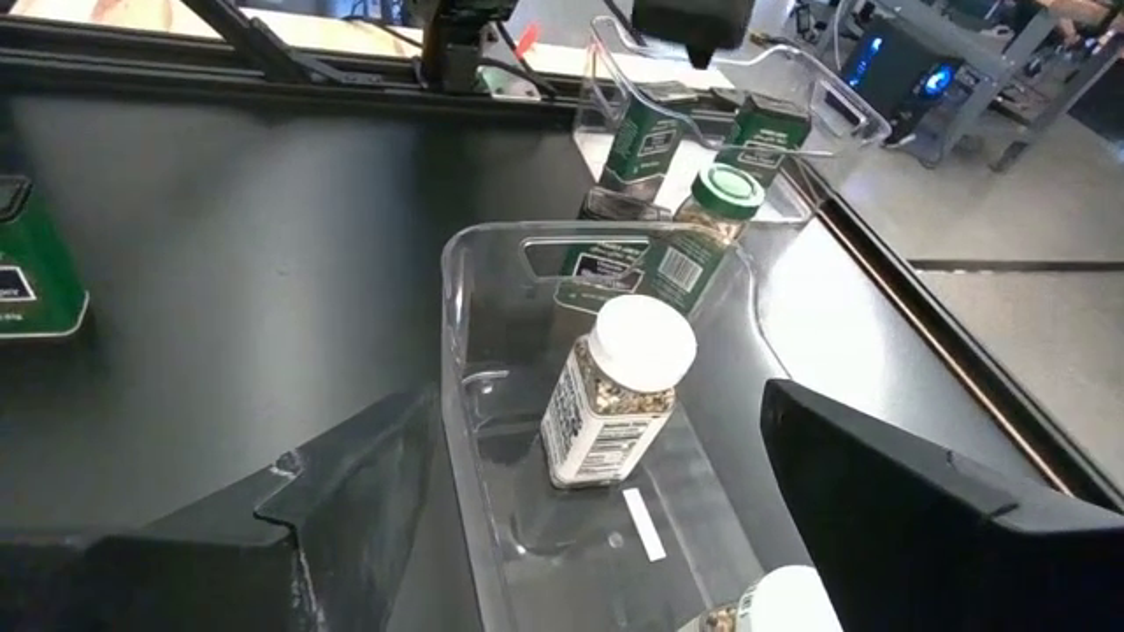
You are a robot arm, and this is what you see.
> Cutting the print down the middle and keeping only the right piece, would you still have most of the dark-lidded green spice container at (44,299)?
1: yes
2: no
2
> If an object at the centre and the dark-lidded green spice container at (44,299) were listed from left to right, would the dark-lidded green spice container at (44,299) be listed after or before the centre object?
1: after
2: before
2
